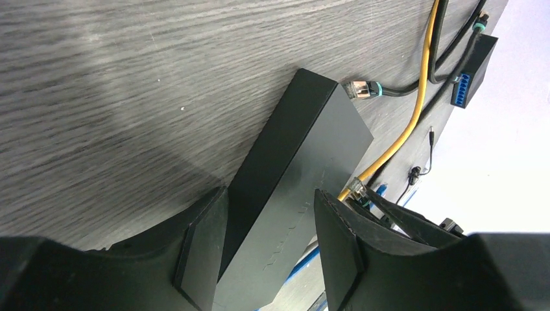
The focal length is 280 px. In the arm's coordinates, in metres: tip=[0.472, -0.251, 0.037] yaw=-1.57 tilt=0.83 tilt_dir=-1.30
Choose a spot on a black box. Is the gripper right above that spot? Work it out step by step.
Black box: at (314, 140)
Going straight down, the gripper lands at: (269, 190)
Error right in the picture ≈ 0.031 m
Error up in the picture ≈ 0.018 m
Picture right, in the arm's axes = (cos(yaw), sin(yaw)) = (cos(-1.57), sin(-1.57)) = (0.001, -1.000)
Picture up, in the arm's axes = (-sin(yaw), cos(yaw)) = (1.000, 0.001)
Move = error right * picture right + error up * picture up = 0.031 * (0.001, -1.000) + 0.018 * (1.000, 0.001) = (0.018, -0.031) m
New position = tip + move = (0.472, -0.251) + (0.018, -0.031) = (0.490, -0.282) m
Length of the move = sqrt(0.018^2 + (-0.031)^2) = 0.036 m
Lined up (within 0.02 m)? 0.036 >= 0.02, so no
